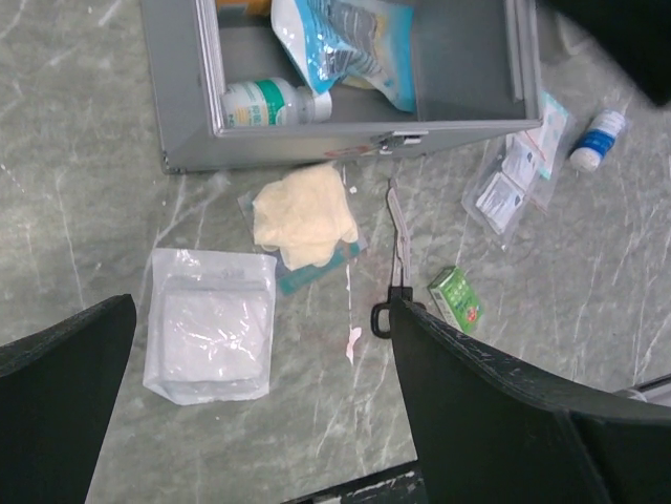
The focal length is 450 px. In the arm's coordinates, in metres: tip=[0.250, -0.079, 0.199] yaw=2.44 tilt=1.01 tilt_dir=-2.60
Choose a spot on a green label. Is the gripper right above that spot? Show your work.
Green label: pixel (268, 88)
Where the gripper would land: (148, 289)
Offset right in the picture ~ 0.067 m
Offset up in the picture ~ 0.138 m
Picture right, in the arm's axes = (cos(yaw), sin(yaw)) = (cos(2.44), sin(2.44)) = (-0.764, 0.645)
Picture up, in the arm's axes = (-sin(yaw), cos(yaw)) = (-0.645, -0.764)
Move = offset right * picture right + offset up * picture up = 0.067 * (-0.764, 0.645) + 0.138 * (-0.645, -0.764) = (-0.140, -0.062) m
Goal = tip + move = (0.250, -0.079) + (-0.140, -0.062) = (0.110, -0.141) m
Length of the move = sqrt((-0.140)**2 + (-0.062)**2) = 0.153 m
Lined up (within 0.02 m)? 0.153 >= 0.02, so no
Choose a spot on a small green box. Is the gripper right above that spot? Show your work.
Small green box: pixel (451, 291)
Where the gripper would land: (148, 289)
Offset right in the picture ~ 0.270 m
Offset up in the picture ~ -0.002 m
Picture right, in the arm's axes = (cos(yaw), sin(yaw)) = (cos(2.44), sin(2.44)) = (-0.764, 0.645)
Picture up, in the arm's axes = (-sin(yaw), cos(yaw)) = (-0.645, -0.764)
Move = offset right * picture right + offset up * picture up = 0.270 * (-0.764, 0.645) + (-0.002) * (-0.645, -0.764) = (-0.205, 0.176) m
Goal = tip + move = (0.250, -0.079) + (-0.205, 0.176) = (0.045, 0.097) m
Length of the move = sqrt((-0.205)**2 + 0.176**2) = 0.270 m
Lined up (within 0.02 m)? 0.270 >= 0.02, so no
